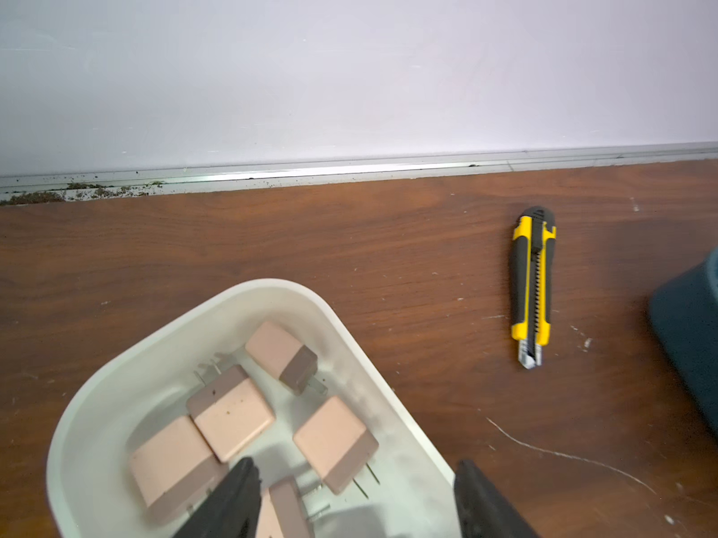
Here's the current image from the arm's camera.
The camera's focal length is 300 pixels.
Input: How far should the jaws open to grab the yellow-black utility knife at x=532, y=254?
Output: 3.6 centimeters wide.
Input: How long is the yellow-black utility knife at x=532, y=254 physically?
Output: My estimate is 15.8 centimeters.
